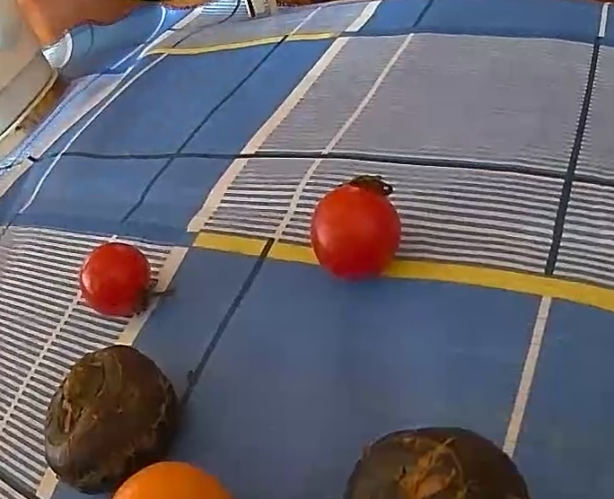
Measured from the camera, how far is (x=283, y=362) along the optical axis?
15.8cm

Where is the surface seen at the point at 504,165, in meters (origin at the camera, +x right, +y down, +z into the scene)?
(0.067, -0.032, 0.185)

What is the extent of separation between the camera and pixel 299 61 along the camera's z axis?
0.289m

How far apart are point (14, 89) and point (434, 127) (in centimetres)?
32.2

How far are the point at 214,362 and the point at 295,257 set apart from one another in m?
0.045

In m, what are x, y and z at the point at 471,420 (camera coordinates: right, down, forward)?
(0.040, 0.041, 0.126)

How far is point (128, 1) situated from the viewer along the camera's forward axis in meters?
0.453

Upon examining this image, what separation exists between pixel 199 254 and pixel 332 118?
8.4 cm

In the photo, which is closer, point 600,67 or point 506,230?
point 506,230

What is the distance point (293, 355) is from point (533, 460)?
0.243ft

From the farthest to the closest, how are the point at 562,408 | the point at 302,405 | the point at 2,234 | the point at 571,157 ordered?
the point at 2,234, the point at 571,157, the point at 302,405, the point at 562,408

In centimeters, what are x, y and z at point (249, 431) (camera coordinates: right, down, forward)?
(-1.7, 4.9, 14.6)

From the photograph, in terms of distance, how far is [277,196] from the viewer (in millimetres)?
210

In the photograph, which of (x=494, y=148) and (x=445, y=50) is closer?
(x=494, y=148)

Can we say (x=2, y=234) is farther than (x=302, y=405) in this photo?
Yes

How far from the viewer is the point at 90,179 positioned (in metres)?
0.274

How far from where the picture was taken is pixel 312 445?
13.6 cm

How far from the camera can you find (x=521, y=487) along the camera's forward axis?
0.290 feet

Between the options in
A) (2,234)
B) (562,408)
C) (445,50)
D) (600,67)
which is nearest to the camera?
(562,408)

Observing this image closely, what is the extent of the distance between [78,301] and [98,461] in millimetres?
93

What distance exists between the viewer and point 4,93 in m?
0.358

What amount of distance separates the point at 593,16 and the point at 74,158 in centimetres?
28.7

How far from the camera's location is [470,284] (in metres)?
0.154
